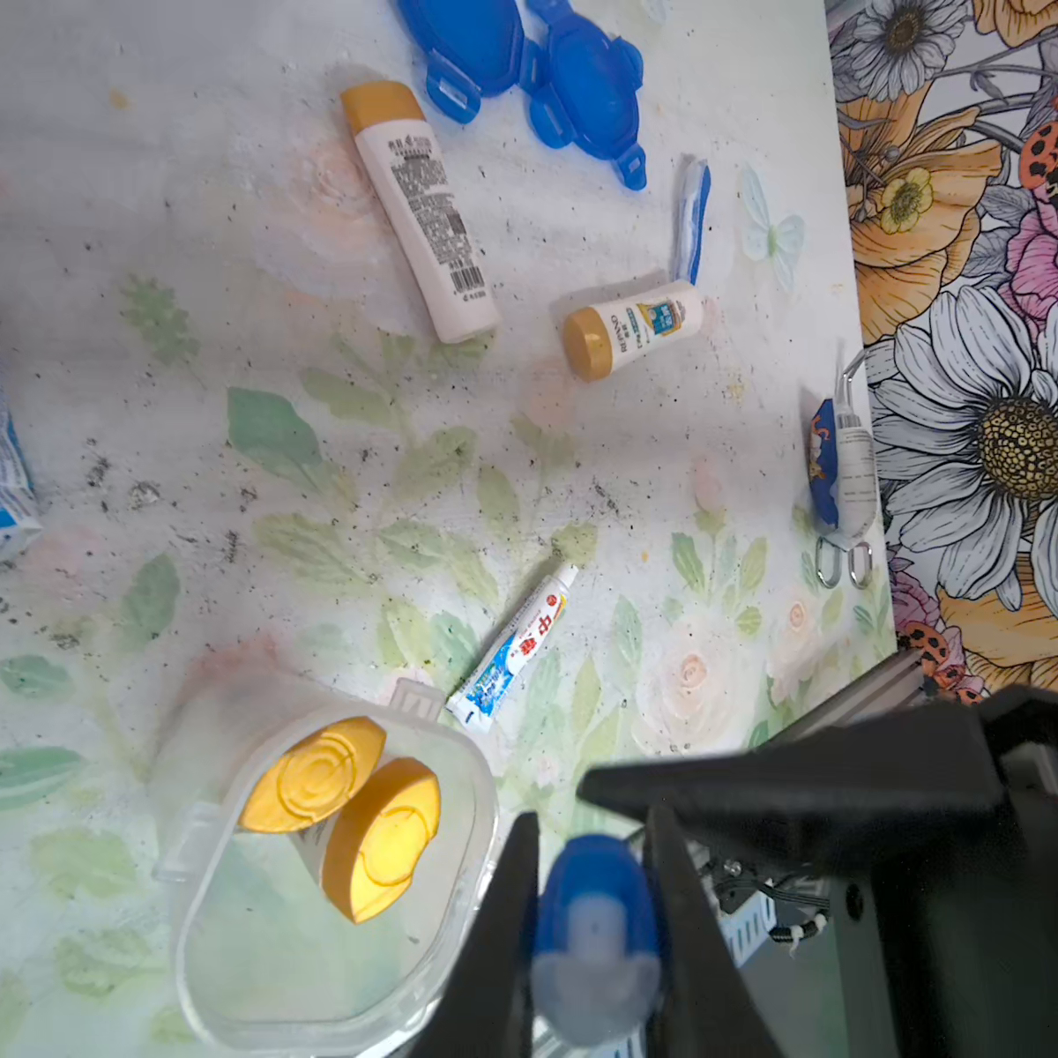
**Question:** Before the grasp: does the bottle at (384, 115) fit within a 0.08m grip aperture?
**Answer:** Yep

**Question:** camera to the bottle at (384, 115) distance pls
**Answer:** I'd say 29.2cm.

